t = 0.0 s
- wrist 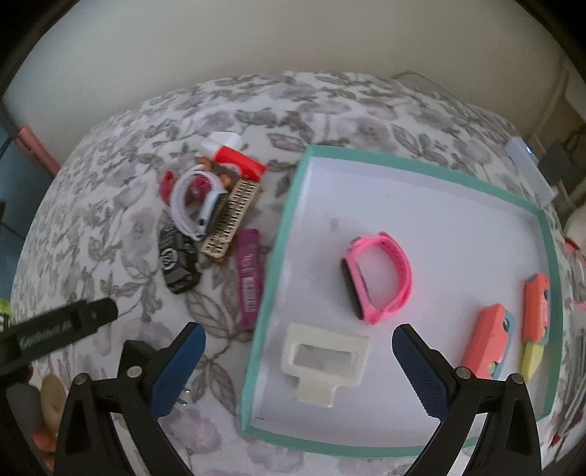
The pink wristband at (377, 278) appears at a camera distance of 16.5cm.
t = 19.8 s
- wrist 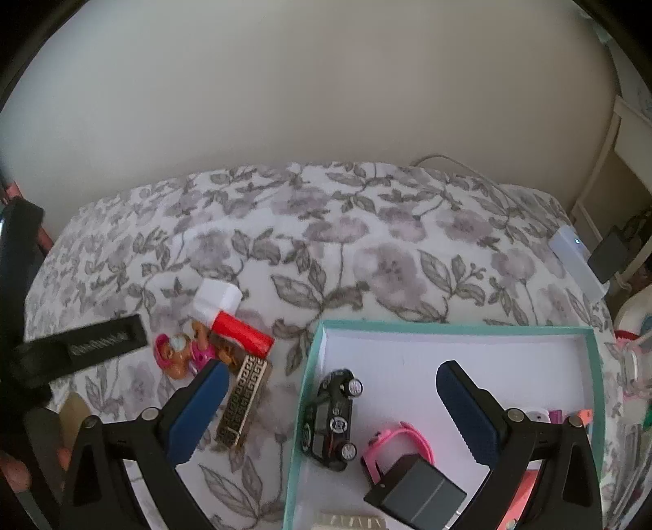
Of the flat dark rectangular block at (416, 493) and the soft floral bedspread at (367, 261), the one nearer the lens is the flat dark rectangular block.
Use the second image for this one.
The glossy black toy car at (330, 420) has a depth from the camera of 14.4cm.
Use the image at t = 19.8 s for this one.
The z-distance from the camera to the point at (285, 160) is 39.6cm.
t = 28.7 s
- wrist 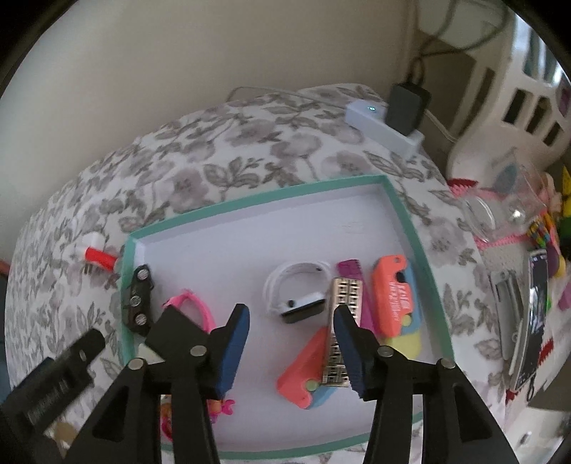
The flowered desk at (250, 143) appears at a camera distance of 27.9cm.
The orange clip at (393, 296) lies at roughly 16.3cm from the camera.
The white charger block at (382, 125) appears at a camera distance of 24.2cm.
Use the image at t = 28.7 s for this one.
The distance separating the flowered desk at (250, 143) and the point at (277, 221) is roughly 14.0cm.
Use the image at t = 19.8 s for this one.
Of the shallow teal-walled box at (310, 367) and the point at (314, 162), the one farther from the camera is the point at (314, 162).
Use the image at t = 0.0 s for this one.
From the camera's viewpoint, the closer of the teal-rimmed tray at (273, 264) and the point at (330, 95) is the teal-rimmed tray at (273, 264).
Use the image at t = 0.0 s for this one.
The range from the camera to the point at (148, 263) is 19.8cm.
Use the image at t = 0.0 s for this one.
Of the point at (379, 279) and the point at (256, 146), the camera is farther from the point at (256, 146).
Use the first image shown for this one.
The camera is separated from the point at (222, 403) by 14.3cm.
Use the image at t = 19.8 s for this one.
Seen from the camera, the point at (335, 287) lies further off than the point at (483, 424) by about 17.7cm.
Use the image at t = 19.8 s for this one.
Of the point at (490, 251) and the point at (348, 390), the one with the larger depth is the point at (490, 251).
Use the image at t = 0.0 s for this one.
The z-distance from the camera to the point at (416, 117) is 24.0cm.
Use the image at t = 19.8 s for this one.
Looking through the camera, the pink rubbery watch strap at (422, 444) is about 14.4cm away.
